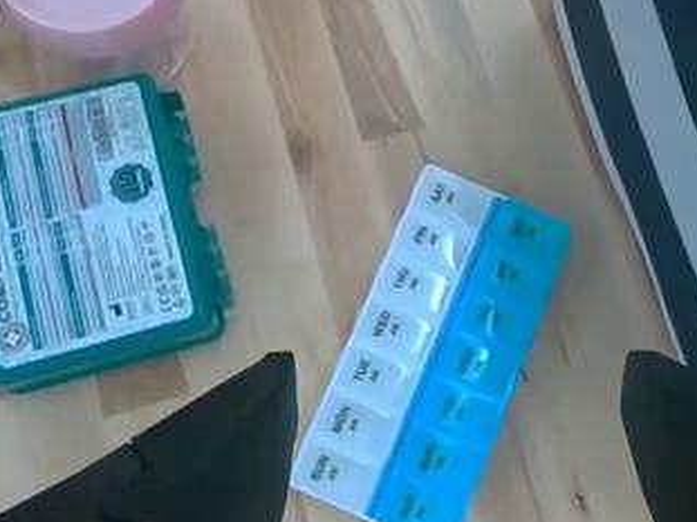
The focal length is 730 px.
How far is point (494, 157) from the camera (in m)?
0.448
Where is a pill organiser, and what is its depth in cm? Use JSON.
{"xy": [393, 460], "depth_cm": 37.0}
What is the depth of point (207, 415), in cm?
8.2
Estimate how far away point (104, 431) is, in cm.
39.3
